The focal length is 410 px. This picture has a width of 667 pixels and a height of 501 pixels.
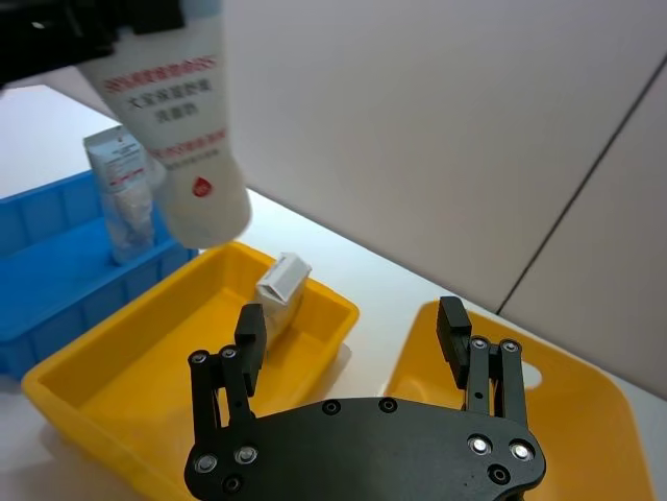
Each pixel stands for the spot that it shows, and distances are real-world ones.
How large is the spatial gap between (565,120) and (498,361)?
1.257 feet

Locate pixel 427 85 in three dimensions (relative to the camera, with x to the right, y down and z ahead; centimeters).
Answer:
(10.8, -19.3, 47.8)

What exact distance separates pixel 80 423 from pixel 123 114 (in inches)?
9.49

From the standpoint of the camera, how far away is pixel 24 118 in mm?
691

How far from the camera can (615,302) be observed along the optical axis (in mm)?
512

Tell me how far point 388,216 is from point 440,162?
0.385 feet

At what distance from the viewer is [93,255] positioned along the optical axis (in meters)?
0.494

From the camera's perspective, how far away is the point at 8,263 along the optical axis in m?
0.456

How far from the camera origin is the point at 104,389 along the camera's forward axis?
37.2 cm

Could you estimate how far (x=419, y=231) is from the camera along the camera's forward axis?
59.3cm

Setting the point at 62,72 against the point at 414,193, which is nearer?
the point at 414,193

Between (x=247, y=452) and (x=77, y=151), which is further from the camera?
(x=77, y=151)

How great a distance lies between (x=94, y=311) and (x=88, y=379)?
0.072 metres

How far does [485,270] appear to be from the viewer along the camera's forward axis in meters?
0.579

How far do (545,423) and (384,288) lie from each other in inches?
9.87

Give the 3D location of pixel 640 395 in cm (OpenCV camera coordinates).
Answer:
(40.4, 19.2, 53.7)

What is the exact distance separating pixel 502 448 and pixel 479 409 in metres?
0.024

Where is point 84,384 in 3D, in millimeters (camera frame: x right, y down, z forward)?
(-215, 115, 348)

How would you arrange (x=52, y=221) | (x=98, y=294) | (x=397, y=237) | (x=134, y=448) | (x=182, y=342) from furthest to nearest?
(x=397, y=237)
(x=52, y=221)
(x=182, y=342)
(x=98, y=294)
(x=134, y=448)

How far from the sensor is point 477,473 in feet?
0.324

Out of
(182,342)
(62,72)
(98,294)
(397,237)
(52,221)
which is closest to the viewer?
(98,294)

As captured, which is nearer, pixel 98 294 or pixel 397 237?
pixel 98 294

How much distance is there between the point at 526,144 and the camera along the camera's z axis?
1.520 ft
